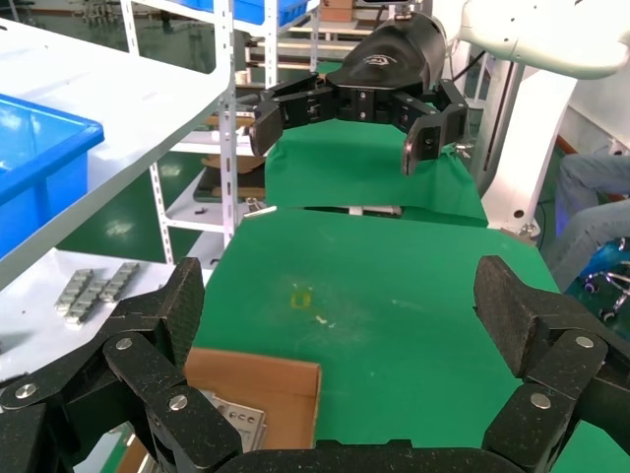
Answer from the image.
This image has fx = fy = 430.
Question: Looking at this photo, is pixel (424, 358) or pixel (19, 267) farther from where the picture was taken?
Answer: pixel (424, 358)

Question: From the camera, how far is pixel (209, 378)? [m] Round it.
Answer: 0.55 metres

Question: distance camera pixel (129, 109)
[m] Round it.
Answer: 0.57 metres

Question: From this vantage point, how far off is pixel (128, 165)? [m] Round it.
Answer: 0.46 metres

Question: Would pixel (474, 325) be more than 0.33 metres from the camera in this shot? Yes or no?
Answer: yes

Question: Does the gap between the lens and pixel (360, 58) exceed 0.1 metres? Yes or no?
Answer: yes

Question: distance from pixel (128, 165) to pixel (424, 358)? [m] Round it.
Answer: 0.47 metres

